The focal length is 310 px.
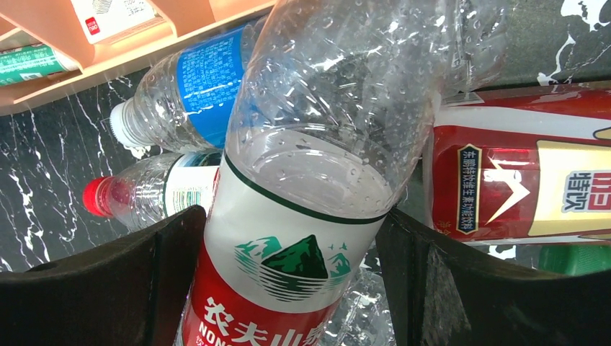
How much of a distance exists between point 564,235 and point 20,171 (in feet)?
1.506

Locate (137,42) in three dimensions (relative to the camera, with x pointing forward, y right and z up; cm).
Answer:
(18.4, -10.0, 7.9)

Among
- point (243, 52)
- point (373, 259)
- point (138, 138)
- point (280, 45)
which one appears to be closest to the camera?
point (280, 45)

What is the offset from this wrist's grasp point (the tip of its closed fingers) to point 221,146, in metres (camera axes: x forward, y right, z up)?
(0.023, -0.038, 0.033)

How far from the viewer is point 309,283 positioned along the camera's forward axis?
10.4 cm

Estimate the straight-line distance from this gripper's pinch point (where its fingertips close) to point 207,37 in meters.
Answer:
0.104

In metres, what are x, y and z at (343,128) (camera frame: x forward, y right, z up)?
(0.096, 0.012, 0.015)

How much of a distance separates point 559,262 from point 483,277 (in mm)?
126

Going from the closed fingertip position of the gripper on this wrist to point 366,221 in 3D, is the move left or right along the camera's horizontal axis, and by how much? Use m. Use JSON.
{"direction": "right", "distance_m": 0.028}

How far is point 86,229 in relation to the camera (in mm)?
332

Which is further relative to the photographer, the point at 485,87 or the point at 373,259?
the point at 373,259

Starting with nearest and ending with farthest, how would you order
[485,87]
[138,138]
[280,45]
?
[280,45] < [485,87] < [138,138]

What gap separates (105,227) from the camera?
12.61 inches

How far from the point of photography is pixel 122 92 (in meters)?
0.246

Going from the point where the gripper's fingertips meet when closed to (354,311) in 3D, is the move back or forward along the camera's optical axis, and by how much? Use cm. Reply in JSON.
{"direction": "forward", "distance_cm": 10.6}

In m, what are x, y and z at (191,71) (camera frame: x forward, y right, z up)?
(0.151, -0.056, 0.051)

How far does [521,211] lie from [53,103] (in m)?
0.355

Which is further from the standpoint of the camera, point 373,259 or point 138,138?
point 373,259

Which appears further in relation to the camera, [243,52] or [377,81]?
[243,52]

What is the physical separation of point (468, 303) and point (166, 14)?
179mm

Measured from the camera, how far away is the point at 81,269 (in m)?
0.070

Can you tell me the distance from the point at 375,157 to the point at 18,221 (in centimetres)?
46.1

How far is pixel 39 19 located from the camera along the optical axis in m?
0.174

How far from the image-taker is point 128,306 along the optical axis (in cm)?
8.3

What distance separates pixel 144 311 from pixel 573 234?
15.6cm

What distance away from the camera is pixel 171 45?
170 mm

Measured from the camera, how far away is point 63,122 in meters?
0.282
